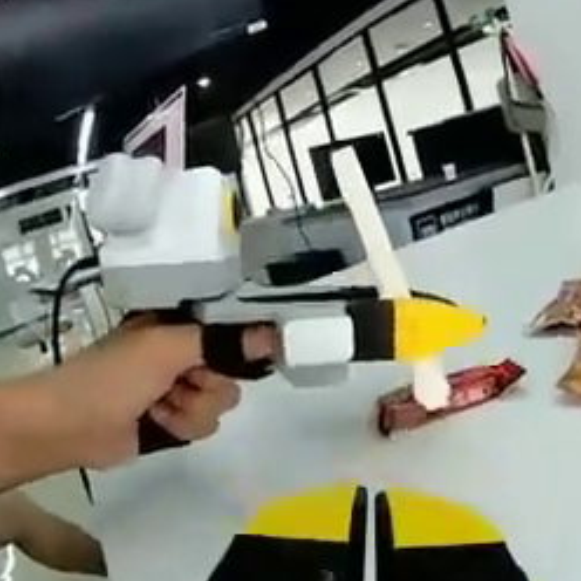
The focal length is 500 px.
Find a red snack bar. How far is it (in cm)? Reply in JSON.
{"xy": [476, 385], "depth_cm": 25.8}
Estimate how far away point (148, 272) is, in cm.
20.7
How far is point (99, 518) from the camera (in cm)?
21.9
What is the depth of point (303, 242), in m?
3.073
